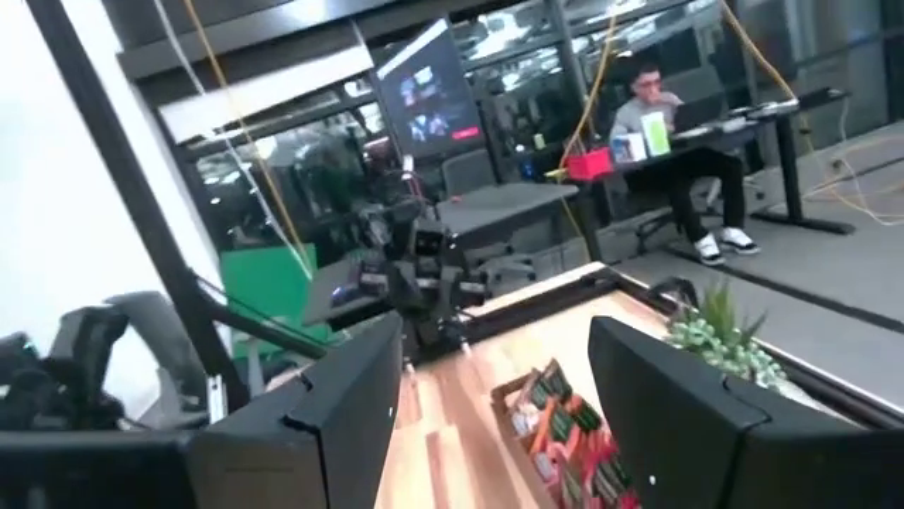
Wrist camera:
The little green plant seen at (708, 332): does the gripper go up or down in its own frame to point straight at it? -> down
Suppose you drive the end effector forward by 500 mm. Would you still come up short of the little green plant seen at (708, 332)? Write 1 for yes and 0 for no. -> 0
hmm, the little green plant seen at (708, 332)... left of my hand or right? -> right
